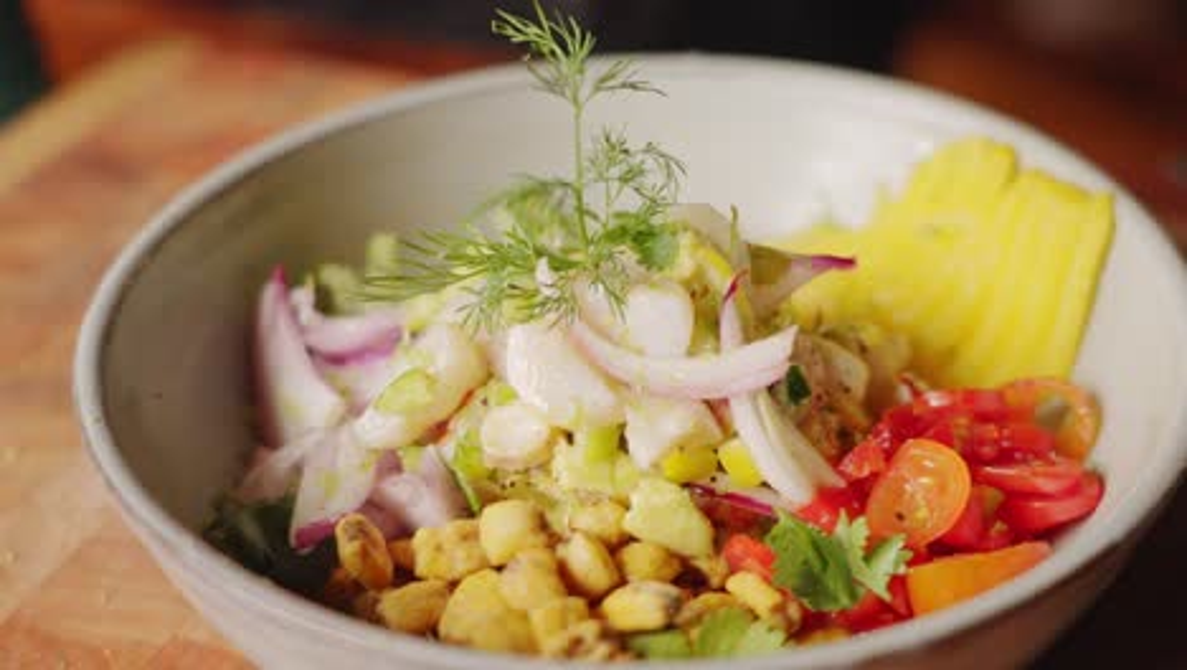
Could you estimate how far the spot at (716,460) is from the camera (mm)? 398
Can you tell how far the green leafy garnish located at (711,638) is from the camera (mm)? 367
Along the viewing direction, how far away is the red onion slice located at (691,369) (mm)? 392
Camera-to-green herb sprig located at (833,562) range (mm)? 378
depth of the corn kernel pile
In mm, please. 372
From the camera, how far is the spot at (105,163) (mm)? 564
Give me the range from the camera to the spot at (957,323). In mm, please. 458
